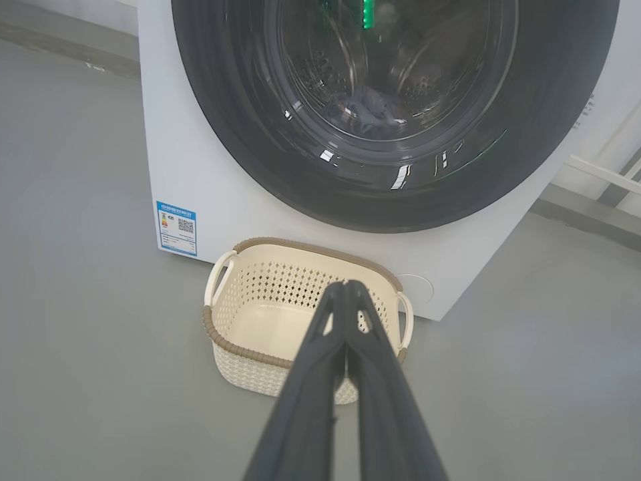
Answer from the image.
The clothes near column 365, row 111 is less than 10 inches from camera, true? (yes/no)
No
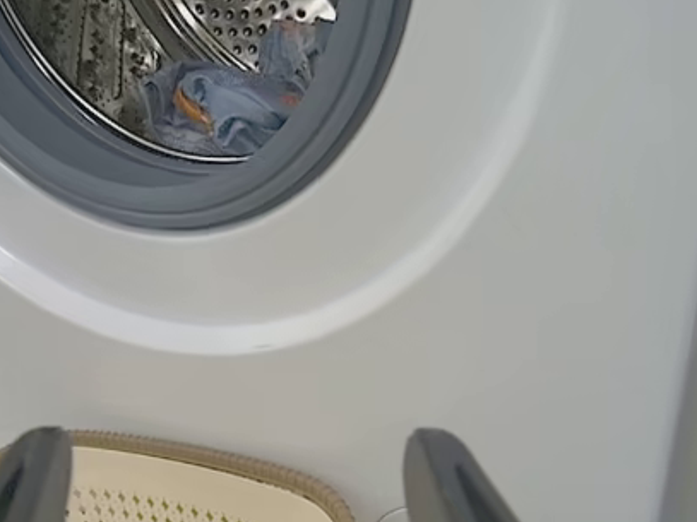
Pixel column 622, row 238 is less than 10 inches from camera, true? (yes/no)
No
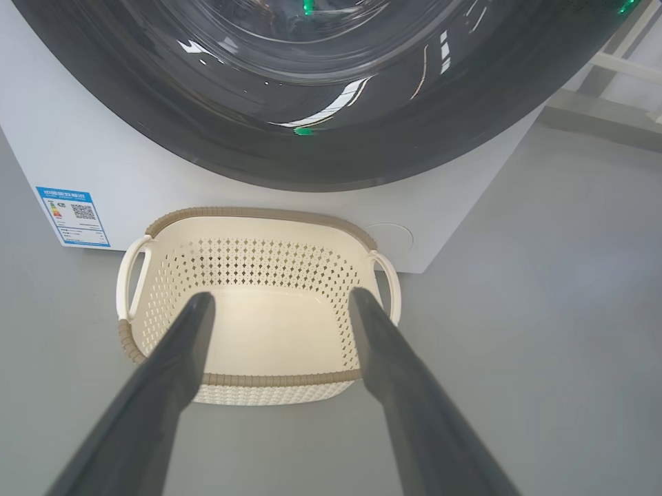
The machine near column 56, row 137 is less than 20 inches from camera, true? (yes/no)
Yes
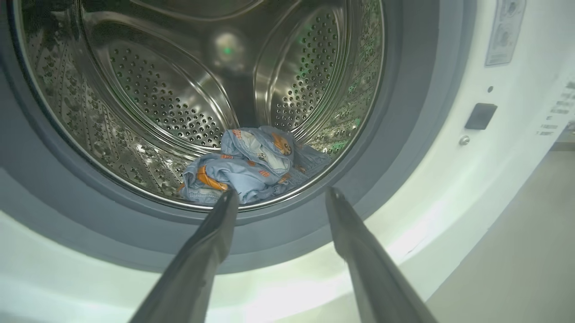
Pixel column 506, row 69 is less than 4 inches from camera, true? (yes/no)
No
